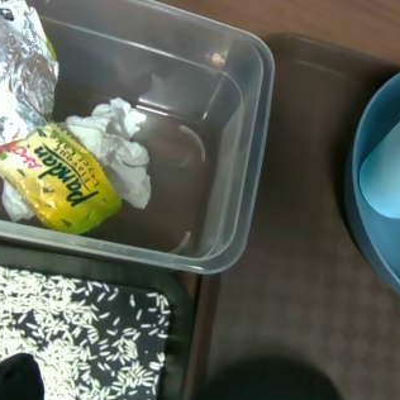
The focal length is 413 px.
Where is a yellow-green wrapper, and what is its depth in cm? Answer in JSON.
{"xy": [59, 179], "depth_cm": 24.5}
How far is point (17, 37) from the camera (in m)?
0.183
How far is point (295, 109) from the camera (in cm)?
32.6
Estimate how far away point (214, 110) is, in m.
0.280
